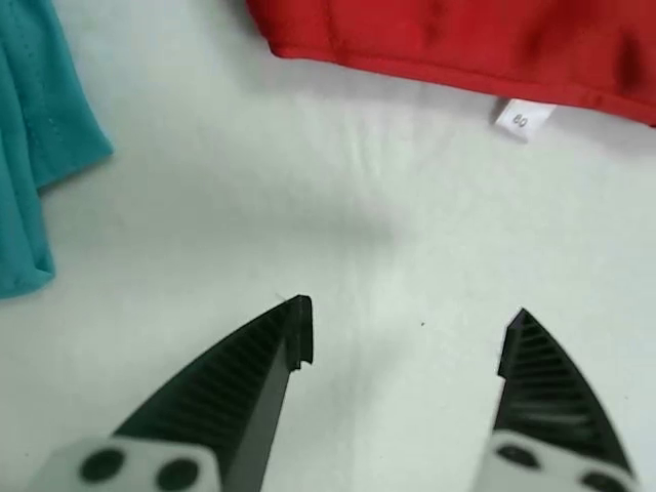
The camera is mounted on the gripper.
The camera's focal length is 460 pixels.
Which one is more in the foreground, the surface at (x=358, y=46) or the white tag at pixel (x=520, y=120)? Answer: The surface at (x=358, y=46) is nearer.
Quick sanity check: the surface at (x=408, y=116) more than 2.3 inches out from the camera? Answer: Yes.
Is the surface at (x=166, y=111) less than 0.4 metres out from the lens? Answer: Yes.
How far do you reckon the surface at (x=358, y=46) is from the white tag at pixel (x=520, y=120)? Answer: Best guess: 59 millimetres.
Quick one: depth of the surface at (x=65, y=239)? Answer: The depth is 150 millimetres.
